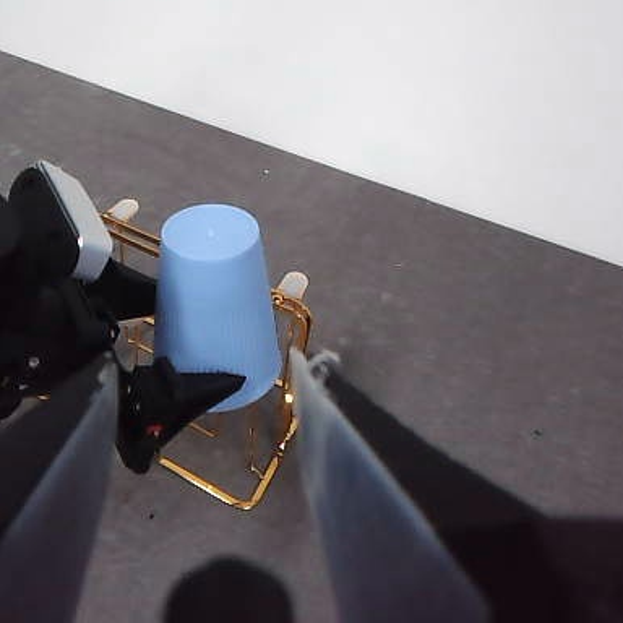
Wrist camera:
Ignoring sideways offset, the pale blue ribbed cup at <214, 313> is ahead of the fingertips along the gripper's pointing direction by 19.1 centimeters.
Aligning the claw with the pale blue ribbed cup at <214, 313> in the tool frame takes 0.1 centimeters to the left and 8.8 centimeters down.
